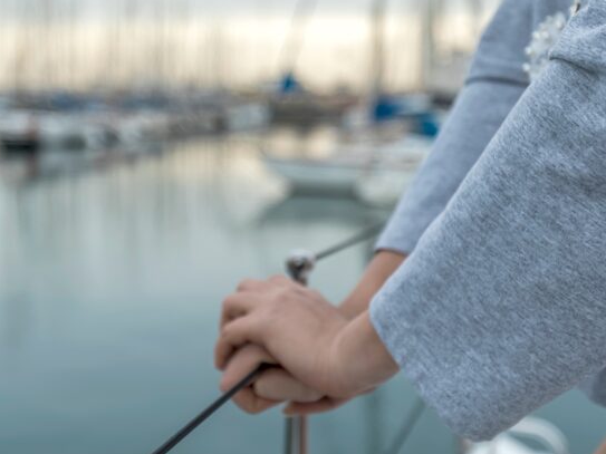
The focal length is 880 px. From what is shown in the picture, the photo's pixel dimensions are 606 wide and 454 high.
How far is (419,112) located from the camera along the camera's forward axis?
22.5 metres

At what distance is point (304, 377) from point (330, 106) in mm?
65676

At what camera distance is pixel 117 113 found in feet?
146

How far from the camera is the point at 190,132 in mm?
49581

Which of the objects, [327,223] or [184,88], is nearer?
[327,223]

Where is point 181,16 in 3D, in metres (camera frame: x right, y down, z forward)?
(-7.14, -12.39, 50.73)

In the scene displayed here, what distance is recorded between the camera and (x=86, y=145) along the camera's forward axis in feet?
127

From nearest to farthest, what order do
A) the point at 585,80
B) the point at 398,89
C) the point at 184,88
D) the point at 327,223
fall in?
the point at 585,80 < the point at 327,223 < the point at 398,89 < the point at 184,88

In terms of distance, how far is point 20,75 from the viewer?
40.5 meters

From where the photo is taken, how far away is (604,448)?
2.78ft

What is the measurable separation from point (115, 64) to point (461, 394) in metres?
49.5

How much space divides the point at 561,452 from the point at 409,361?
2.26 m

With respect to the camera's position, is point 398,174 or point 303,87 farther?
point 303,87

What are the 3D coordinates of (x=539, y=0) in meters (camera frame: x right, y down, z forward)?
(0.22, -0.21, 0.83)

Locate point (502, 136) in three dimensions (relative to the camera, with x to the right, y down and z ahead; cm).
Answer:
(12, -6, 54)

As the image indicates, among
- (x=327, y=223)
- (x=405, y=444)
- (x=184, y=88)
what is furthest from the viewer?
(x=184, y=88)

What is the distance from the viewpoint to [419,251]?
59cm

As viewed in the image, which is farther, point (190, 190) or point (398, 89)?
point (398, 89)

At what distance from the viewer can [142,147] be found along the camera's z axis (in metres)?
40.5

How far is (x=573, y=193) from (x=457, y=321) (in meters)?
0.11

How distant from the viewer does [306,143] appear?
42.4 metres

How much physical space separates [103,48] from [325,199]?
104 ft
